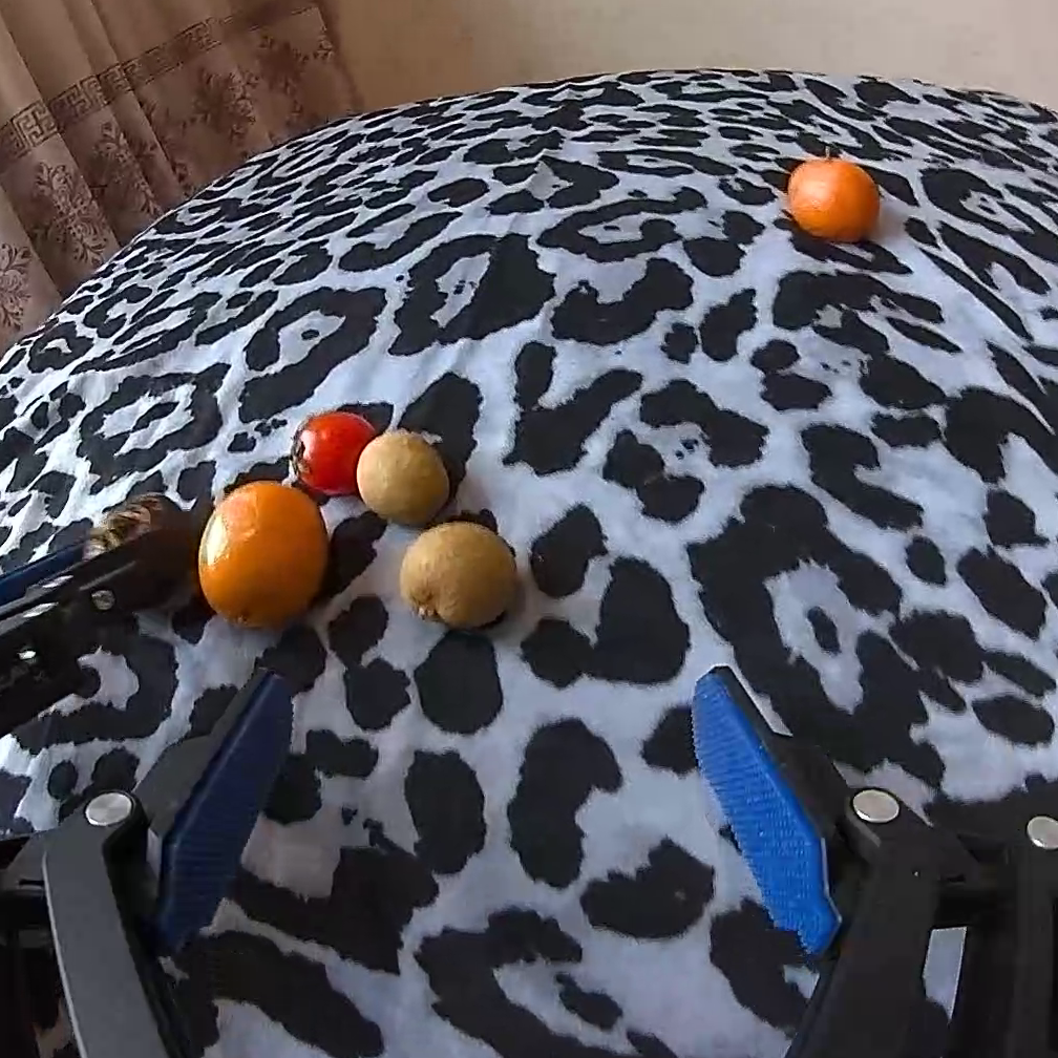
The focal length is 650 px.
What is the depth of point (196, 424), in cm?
25.4
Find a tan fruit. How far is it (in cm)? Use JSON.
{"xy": [461, 568], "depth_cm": 15.3}
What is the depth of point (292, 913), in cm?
12.7
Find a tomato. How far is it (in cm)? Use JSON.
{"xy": [326, 450], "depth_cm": 19.5}
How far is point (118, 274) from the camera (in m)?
0.387
